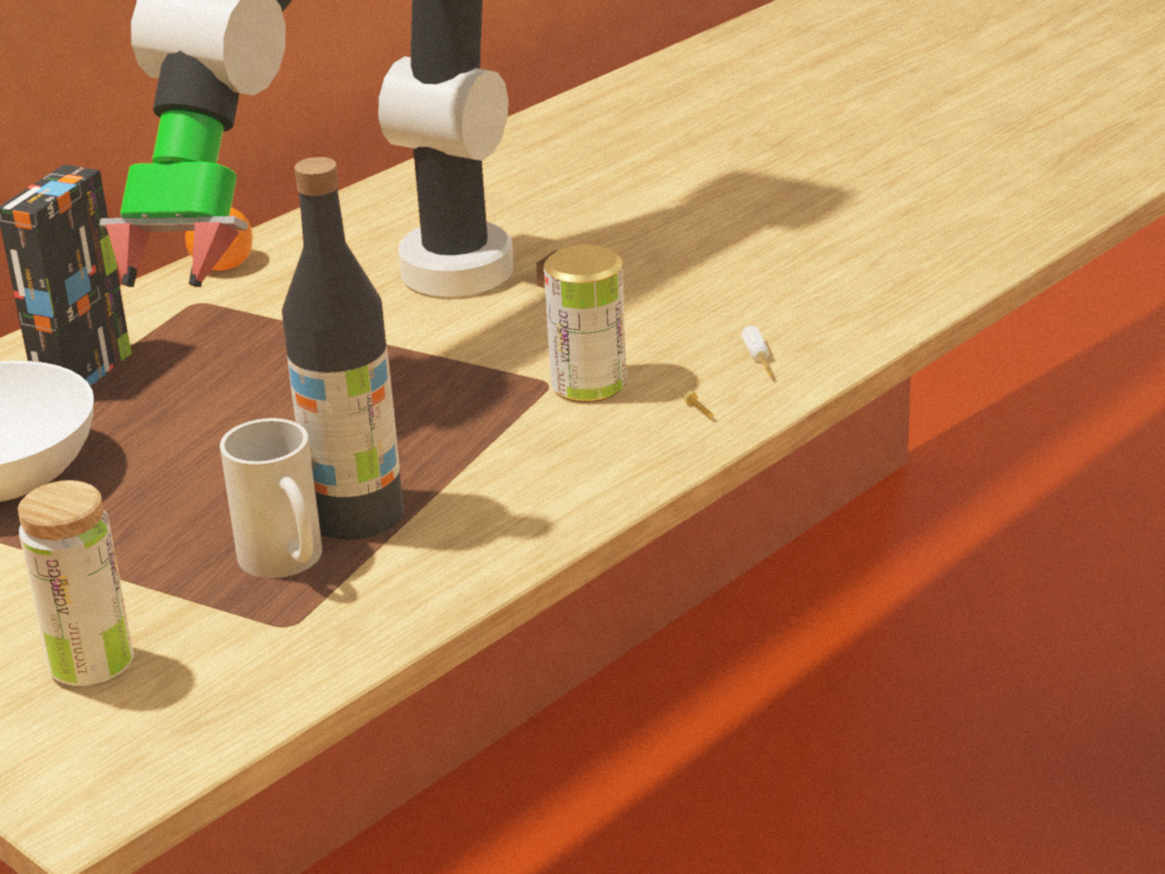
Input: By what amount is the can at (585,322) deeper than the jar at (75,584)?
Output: Around 0.32 meters
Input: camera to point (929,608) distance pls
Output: Around 3.19 meters
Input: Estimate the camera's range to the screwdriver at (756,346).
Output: Around 1.90 meters
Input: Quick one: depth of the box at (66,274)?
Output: Around 1.86 meters
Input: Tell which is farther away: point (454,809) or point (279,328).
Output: Point (454,809)
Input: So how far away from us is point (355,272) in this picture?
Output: Around 1.60 meters
